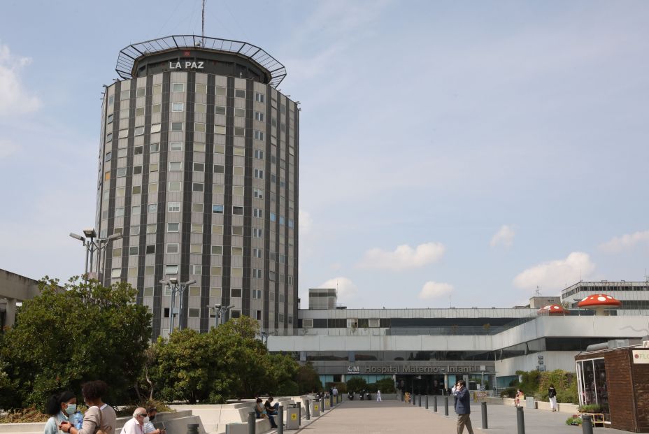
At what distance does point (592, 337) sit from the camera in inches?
2576

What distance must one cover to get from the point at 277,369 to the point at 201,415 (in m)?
23.7

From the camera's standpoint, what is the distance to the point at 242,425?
21.0m

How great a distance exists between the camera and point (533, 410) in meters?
44.8

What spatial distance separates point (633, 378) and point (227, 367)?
17.0m

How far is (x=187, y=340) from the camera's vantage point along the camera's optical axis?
31.0 meters

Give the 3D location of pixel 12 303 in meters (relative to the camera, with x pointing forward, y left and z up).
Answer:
(34.22, 15.25, -4.24)

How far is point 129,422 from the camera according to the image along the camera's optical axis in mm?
11930

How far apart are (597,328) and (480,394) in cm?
1471

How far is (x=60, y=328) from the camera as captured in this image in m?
20.6

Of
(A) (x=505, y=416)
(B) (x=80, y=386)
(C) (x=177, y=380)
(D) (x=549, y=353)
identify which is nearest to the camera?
(B) (x=80, y=386)

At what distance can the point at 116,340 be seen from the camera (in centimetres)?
2239

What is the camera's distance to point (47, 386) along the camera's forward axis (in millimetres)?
19594

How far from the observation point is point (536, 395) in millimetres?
51125

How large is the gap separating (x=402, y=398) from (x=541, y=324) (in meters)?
19.0

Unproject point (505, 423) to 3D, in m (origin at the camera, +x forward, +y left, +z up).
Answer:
(29.83, -7.74, -8.83)

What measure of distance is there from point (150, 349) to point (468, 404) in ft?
48.0

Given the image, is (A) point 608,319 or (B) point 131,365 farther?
(A) point 608,319

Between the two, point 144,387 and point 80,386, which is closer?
point 80,386

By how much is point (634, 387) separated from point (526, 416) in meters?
15.9

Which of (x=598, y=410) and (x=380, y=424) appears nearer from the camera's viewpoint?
(x=598, y=410)

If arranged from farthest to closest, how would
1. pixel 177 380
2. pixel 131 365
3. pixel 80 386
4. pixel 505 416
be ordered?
pixel 505 416
pixel 177 380
pixel 131 365
pixel 80 386

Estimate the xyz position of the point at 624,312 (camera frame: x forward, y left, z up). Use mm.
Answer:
(75188, -32220, -10226)
